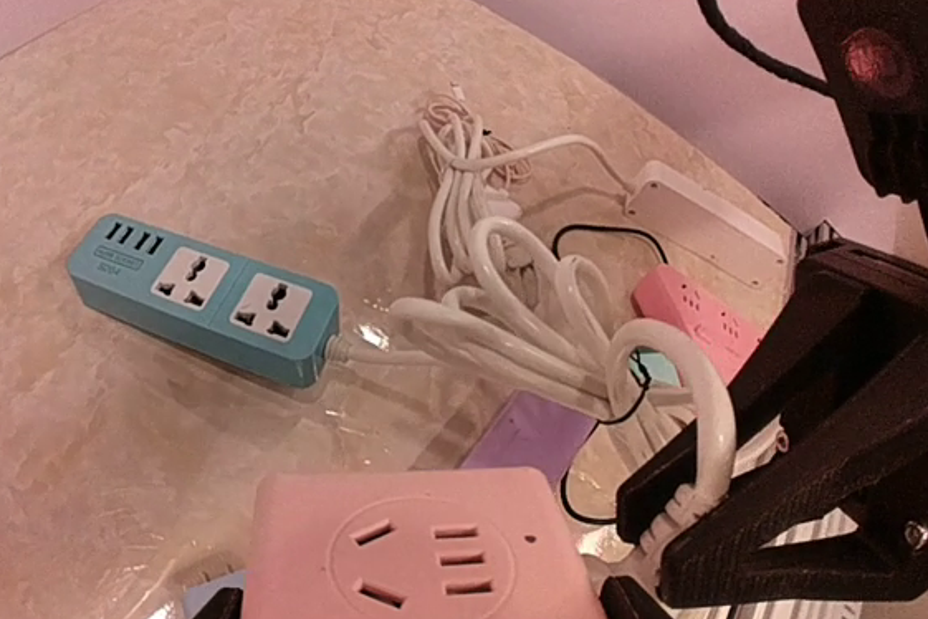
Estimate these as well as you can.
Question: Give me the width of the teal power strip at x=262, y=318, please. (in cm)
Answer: 5.7

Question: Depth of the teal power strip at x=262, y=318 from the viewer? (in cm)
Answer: 29.0

